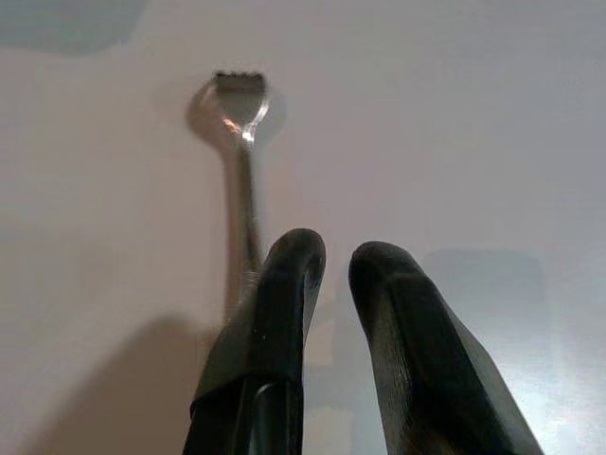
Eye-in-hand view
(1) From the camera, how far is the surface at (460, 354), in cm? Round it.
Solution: The range from the camera to the surface at (460, 354) is 6 centimetres.
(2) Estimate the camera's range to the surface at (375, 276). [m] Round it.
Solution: The surface at (375, 276) lies at roughly 0.08 metres from the camera.
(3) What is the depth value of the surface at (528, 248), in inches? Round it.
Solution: The range from the camera to the surface at (528, 248) is 8 inches.
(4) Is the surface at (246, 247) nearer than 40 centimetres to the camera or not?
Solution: yep
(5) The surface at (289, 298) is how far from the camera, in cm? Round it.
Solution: In this image, the depth of the surface at (289, 298) is roughly 7 centimetres.
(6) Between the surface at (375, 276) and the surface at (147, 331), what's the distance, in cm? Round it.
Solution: distance from the surface at (375, 276) to the surface at (147, 331) is roughly 11 centimetres
